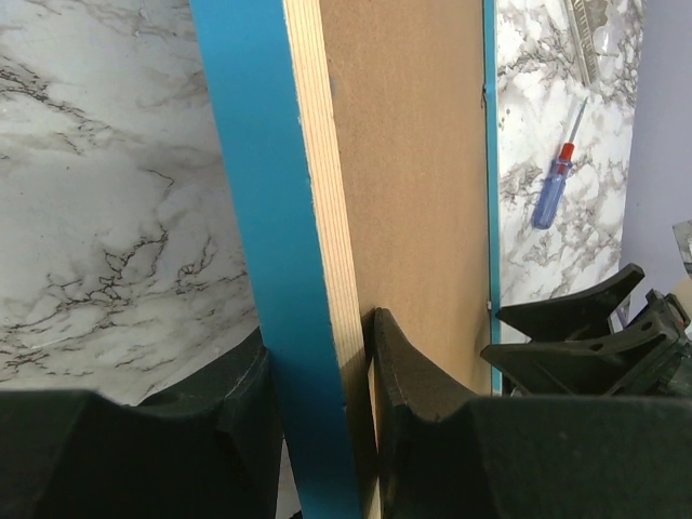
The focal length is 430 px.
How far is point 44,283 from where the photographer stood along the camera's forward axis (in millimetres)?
186

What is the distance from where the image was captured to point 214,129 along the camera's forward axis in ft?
0.728

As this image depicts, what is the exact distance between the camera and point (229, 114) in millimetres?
89

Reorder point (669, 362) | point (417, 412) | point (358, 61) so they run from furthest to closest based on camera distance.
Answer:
point (669, 362) → point (358, 61) → point (417, 412)

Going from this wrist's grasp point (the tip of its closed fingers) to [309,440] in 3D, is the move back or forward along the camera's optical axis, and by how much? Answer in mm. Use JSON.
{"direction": "back", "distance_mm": 36}

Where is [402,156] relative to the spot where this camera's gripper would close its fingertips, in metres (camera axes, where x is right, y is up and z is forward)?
(0.030, 0.065, 0.033)

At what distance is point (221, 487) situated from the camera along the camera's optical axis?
66 mm

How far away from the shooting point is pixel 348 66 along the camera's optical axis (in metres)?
0.134

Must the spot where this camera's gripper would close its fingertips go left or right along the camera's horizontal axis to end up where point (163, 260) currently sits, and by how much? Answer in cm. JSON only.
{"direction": "left", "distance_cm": 8.9}

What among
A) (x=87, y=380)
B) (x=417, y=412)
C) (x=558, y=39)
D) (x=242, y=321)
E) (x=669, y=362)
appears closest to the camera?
(x=417, y=412)

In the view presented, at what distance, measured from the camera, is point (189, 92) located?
21.1 cm

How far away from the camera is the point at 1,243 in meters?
0.174

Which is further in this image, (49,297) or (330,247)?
(49,297)

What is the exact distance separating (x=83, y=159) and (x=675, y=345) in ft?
1.130

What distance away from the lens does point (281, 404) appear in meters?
0.107

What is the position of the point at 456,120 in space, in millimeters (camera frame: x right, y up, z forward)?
(69, 92, 271)

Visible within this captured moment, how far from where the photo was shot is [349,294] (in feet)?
0.358

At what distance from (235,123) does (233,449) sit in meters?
0.063

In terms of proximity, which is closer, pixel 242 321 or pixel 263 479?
pixel 263 479

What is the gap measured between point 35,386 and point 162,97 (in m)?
0.146

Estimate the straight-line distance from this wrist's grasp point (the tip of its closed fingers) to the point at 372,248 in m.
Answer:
0.029

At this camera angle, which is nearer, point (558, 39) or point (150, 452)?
point (150, 452)

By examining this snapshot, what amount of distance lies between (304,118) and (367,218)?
0.064 m

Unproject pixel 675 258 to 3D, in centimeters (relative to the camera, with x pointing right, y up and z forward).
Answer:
(52.5, 0.9, 67.6)

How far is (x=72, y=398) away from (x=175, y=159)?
200 millimetres

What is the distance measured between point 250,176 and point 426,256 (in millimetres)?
139

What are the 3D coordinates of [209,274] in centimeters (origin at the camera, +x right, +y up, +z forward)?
(-7.8, -0.5, 23.5)
